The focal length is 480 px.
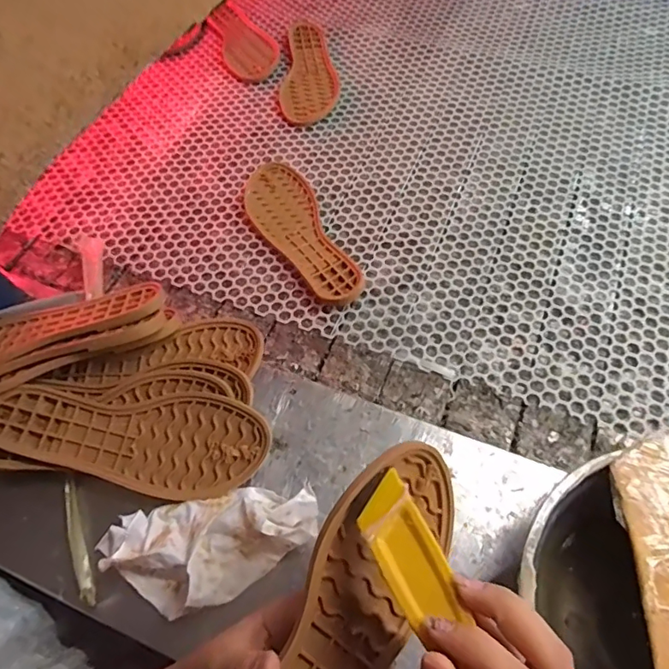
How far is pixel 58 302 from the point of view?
0.490m

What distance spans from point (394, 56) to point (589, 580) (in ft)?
2.419

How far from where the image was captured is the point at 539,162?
61.8 cm

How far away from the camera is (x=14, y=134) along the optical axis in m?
0.410

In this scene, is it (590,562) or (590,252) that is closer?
(590,562)

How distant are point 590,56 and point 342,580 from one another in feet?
2.650

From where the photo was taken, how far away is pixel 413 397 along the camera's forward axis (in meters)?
0.465

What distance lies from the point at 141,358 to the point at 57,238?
9.42 inches

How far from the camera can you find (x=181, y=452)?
0.398 metres

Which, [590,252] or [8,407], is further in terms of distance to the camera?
[590,252]

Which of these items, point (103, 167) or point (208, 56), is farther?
point (208, 56)

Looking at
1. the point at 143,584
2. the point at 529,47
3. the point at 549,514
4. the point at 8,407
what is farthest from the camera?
the point at 529,47

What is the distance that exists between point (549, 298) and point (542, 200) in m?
0.145

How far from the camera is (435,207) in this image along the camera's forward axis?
0.586 m

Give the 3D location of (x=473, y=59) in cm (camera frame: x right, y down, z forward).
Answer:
(21.3, -42.2, 73.6)

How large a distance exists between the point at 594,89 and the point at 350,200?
406mm

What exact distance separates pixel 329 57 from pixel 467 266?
1.412ft

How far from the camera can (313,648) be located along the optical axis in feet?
0.876

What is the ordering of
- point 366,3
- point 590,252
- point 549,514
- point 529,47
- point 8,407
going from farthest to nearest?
point 366,3
point 529,47
point 590,252
point 8,407
point 549,514

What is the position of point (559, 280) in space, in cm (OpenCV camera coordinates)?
(24.6, -6.0, 52.6)

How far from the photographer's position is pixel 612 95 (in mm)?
675

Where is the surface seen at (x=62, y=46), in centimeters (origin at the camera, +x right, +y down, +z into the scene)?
(-24.3, -25.6, 42.7)

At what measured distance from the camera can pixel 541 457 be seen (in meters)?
0.432
